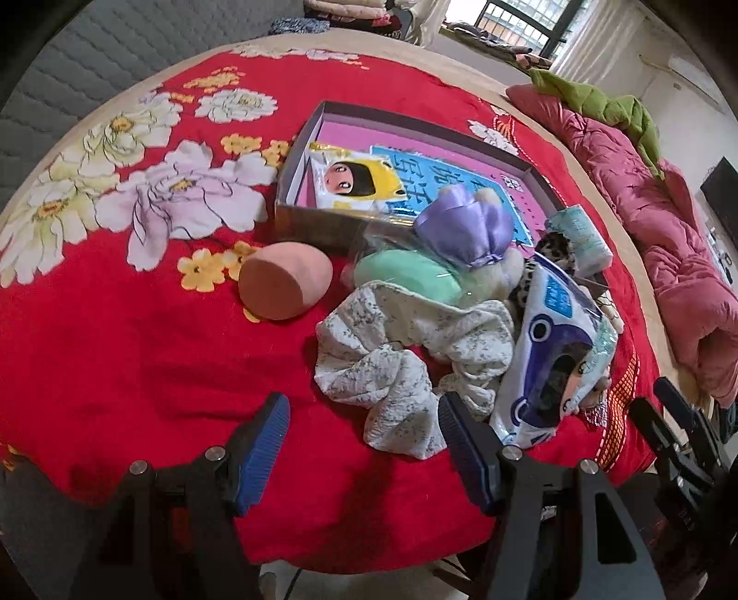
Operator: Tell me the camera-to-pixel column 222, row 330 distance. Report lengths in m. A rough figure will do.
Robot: 0.13 m
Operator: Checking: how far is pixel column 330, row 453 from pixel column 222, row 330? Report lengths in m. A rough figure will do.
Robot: 0.08 m
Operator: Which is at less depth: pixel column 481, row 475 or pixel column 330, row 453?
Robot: pixel column 481, row 475
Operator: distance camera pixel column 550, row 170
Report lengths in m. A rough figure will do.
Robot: 0.41 m
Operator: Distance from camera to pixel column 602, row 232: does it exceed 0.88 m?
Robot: no
